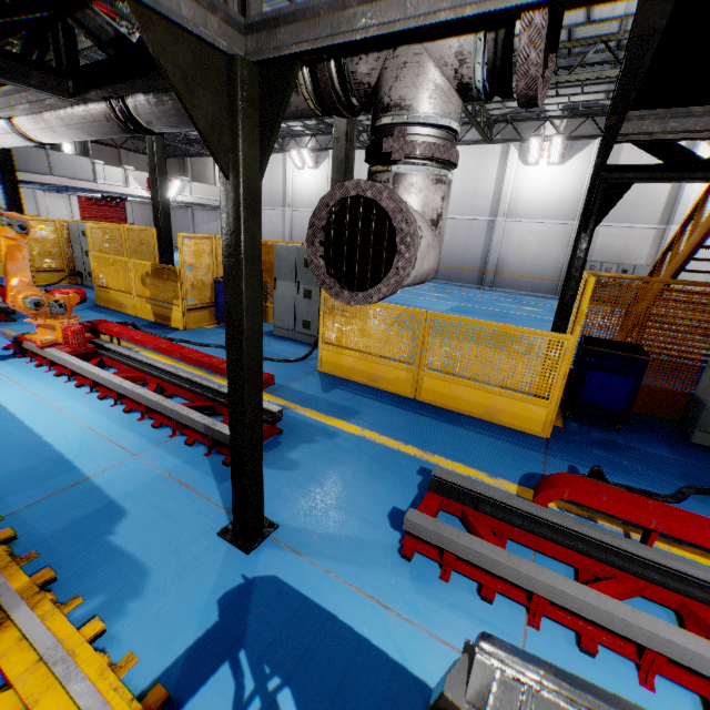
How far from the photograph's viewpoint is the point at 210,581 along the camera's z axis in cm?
264

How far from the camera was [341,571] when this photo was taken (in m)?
2.80

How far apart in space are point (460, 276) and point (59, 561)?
75.3 feet

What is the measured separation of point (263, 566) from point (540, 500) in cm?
246

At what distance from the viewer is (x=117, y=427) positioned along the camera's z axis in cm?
447

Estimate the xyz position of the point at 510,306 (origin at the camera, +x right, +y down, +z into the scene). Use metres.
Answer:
(7.06, -2.19, 16.08)

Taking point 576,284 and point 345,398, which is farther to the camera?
point 345,398

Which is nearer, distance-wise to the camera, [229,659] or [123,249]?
[229,659]

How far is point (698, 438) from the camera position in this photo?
205 inches

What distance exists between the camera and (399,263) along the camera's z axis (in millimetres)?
1643

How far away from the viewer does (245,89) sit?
2.00 meters

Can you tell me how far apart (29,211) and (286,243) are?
30.4 metres

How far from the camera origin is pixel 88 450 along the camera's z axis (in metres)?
3.99

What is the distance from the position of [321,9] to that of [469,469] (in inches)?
166

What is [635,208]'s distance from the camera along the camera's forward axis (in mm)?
17734

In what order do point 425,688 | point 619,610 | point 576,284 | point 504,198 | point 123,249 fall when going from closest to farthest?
point 425,688
point 619,610
point 576,284
point 123,249
point 504,198

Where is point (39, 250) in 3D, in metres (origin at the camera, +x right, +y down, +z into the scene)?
(-10.84, -3.60, 12.20)

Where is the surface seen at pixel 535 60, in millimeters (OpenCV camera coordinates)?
(744, -1216, 1466)

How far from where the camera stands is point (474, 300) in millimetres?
17141

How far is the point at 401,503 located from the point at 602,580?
169 centimetres

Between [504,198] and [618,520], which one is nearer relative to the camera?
[618,520]

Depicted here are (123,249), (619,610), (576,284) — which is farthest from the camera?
(123,249)

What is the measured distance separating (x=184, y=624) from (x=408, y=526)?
170 centimetres
